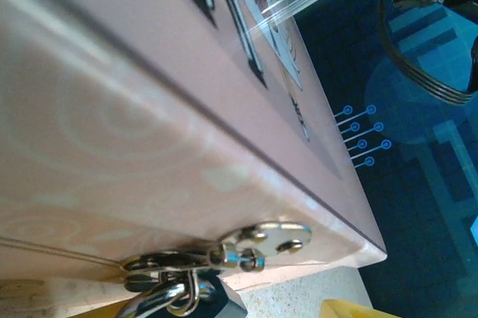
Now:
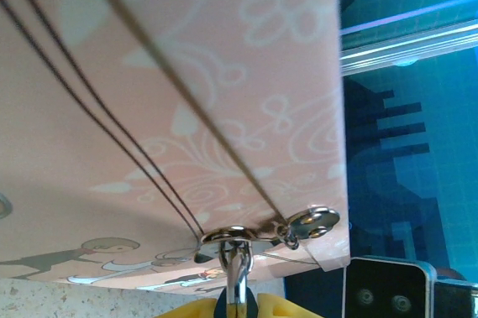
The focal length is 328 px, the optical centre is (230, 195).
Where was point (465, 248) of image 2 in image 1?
out of view
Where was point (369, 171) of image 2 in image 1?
[394, 81]
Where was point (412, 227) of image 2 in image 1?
[456, 124]
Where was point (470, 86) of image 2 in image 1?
out of view
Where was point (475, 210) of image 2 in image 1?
out of view
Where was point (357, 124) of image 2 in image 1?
[368, 34]
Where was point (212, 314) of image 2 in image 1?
on the gripper
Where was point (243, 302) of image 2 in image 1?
moved
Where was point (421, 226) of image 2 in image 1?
[466, 121]
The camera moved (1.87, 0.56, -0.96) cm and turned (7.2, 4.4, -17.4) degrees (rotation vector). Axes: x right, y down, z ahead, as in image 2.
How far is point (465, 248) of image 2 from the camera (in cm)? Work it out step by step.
In image 1: out of view, so can't triangulate
Depth by eye ≈ 58.3 cm
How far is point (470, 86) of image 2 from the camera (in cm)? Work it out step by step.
In image 1: out of view, so can't triangulate
Depth by eye ≈ 62.6 cm
